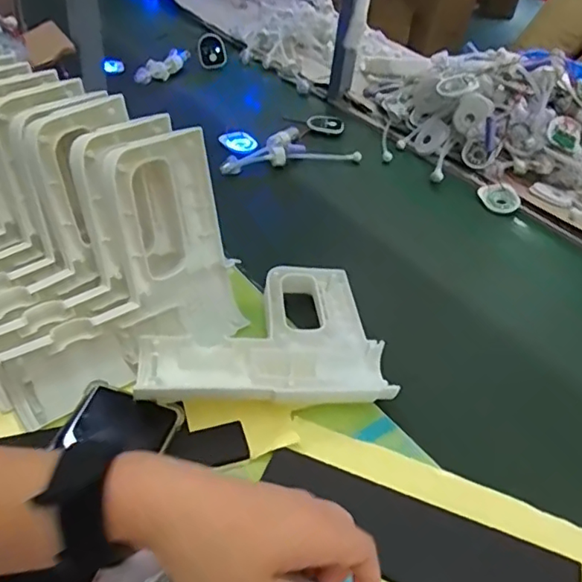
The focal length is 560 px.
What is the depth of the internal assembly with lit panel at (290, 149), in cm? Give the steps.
Endpoints: (219, 169), (362, 155)
Physical size ≈ 21.1 cm
Apparent size = √((362 - 219)² + (169 - 155)²) = 144 px
Distance = focal length · physical size / apparent size = 560 · 21.1 / 144 = 82.1 cm
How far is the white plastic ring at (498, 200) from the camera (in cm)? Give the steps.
Endpoints: (479, 198), (520, 198)
Physical size ≈ 5.6 cm
Apparent size = 520 - 479 = 41 px
Distance = focal length · physical size / apparent size = 560 · 5.6 / 41 = 76.5 cm
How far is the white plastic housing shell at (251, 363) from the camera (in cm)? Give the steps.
Endpoints: (136, 377), (400, 387)
Physical size ≈ 23.5 cm
Apparent size = √((400 - 136)² + (387 - 377)²) = 264 px
Distance = focal length · physical size / apparent size = 560 · 23.5 / 264 = 49.8 cm
